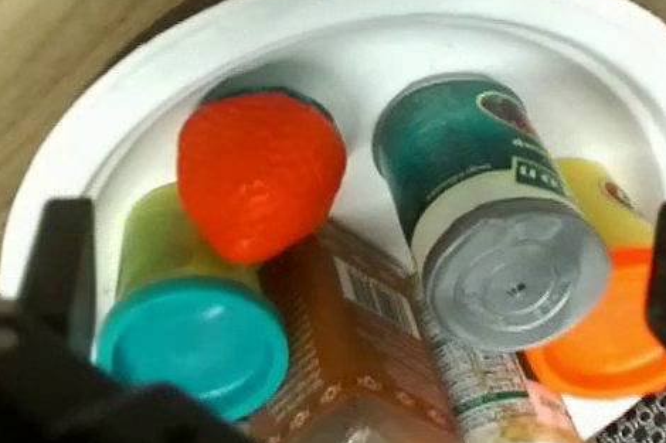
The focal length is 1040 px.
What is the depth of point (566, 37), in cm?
26.6
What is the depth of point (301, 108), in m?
0.271
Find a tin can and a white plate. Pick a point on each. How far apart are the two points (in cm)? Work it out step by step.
Tin can: pixel (512, 261), depth ≈ 23.9 cm
White plate: pixel (393, 20), depth ≈ 26.8 cm
Offset in the image plane ≈ 6.1 cm
Depth offset = 26.8 - 23.9 = 2.9 cm
Total distance = sqrt(offset in the image plane^2 + depth offset^2) = sqrt(6.1^2 + 2.9^2) = 6.8 cm
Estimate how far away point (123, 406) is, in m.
0.096
